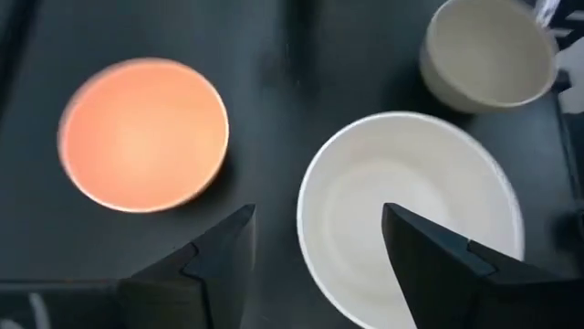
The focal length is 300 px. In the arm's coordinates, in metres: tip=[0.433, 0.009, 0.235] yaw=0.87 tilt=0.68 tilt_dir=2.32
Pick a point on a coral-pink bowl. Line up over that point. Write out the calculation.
Coral-pink bowl: at (142, 132)
Where the gripper would land: (282, 252)
Offset right in the picture ≈ -0.163 m
Offset up in the picture ≈ 0.128 m
Picture right, in the arm's axes = (cos(yaw), sin(yaw)) = (cos(0.87), sin(0.87)) = (0.645, 0.764)
Picture up, in the arm's axes = (-sin(yaw), cos(yaw)) = (-0.764, 0.645)
Move = offset right × picture right + offset up × picture up = -0.163 × (0.645, 0.764) + 0.128 × (-0.764, 0.645) = (-0.203, -0.042) m
New position = tip + move = (0.433, 0.009) + (-0.203, -0.042) = (0.230, -0.033) m
Distance to move = √((-0.203)² + (-0.042)²) = 0.207 m
Lined up already (within 0.02 m)? 0.207 ≥ 0.02, so no
